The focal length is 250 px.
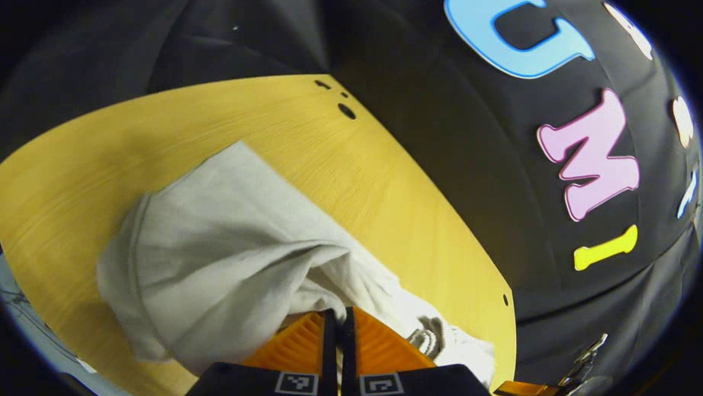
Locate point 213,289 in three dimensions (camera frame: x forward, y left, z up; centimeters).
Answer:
(11.9, 8.1, -6.2)

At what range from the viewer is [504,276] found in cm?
69.9

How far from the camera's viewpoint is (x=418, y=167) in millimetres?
630

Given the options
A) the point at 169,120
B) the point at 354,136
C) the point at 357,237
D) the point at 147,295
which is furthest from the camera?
the point at 354,136

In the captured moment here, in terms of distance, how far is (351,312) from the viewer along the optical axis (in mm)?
125

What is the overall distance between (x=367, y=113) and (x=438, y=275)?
0.47 meters

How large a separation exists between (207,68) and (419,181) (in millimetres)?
578

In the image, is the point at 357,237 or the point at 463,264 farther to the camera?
the point at 463,264

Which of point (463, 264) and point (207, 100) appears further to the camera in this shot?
point (463, 264)

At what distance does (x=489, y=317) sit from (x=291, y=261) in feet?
1.87

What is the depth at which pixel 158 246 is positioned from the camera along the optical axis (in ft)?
0.38

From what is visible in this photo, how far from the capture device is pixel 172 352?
0.271 ft

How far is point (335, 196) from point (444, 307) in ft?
0.89

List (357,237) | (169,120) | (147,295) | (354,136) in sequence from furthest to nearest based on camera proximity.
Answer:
(354,136), (357,237), (169,120), (147,295)

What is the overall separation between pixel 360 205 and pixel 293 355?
0.893 ft

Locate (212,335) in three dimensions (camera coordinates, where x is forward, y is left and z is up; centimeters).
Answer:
(9.7, 7.5, -8.5)

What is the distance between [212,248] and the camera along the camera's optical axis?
0.471 ft

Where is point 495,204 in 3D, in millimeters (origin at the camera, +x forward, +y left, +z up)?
(569, -385, -17)

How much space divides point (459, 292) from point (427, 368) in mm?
420

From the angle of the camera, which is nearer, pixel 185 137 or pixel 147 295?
pixel 147 295

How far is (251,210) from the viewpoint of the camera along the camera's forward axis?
19.2 centimetres

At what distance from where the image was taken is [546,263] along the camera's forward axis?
59.4 cm

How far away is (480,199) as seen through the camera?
0.59 metres
